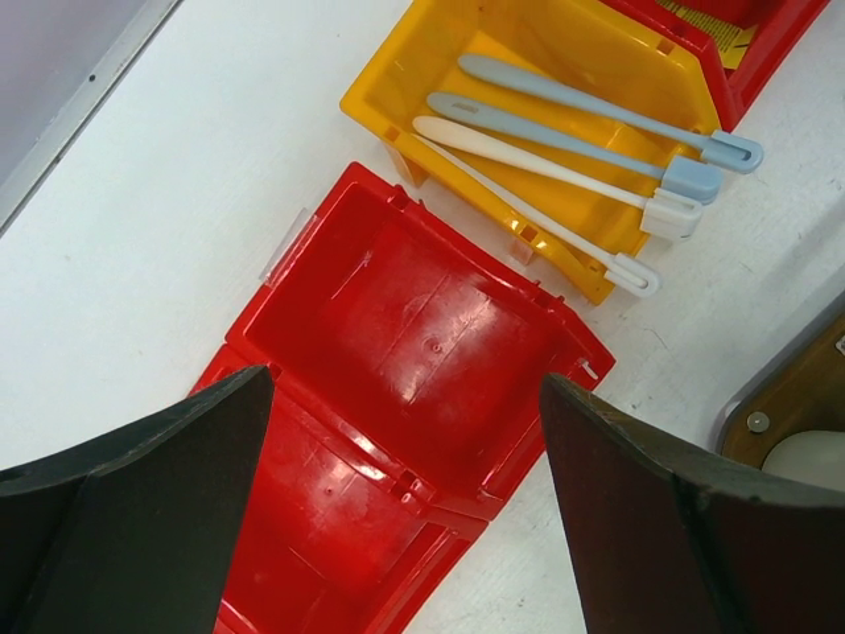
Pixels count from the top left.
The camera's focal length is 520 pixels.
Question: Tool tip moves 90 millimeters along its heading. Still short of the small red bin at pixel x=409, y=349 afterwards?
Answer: yes

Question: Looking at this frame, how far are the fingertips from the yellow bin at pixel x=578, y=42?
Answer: The yellow bin at pixel x=578, y=42 is 227 millimeters away.

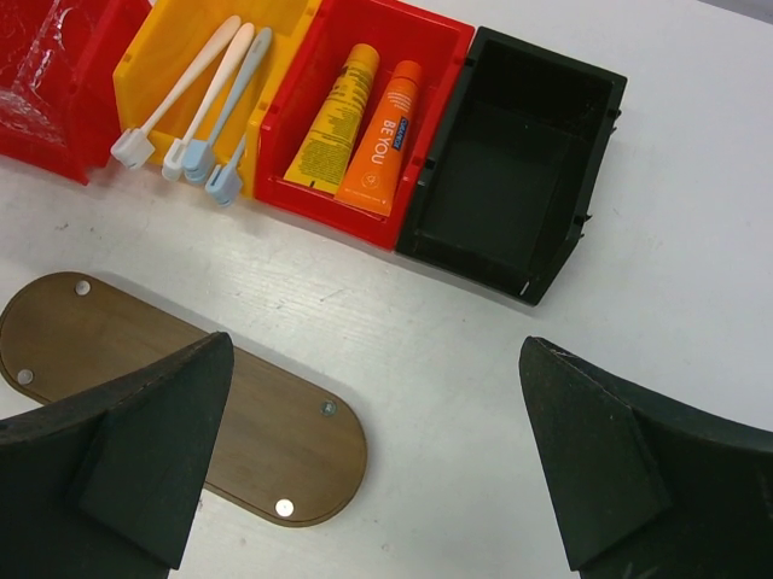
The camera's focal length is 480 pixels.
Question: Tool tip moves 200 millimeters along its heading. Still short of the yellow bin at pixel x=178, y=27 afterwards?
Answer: yes

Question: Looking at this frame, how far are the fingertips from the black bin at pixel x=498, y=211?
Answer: The black bin at pixel x=498, y=211 is 294 millimeters away.

